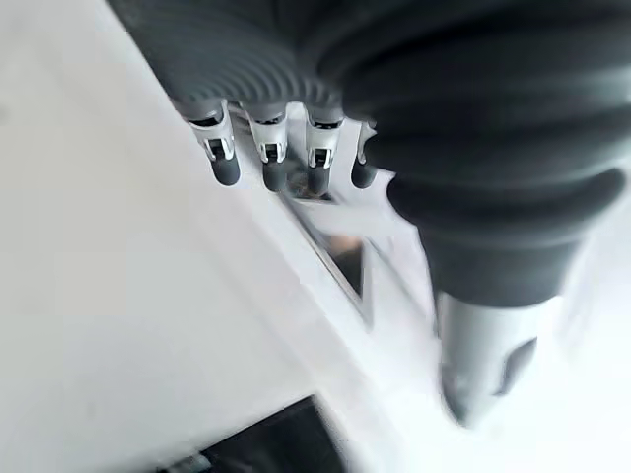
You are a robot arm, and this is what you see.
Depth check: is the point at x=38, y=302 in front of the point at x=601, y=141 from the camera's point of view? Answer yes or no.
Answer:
no
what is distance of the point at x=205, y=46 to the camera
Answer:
Maybe 2.8 inches.
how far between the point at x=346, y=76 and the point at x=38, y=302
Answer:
Around 20.1 inches, point to point.
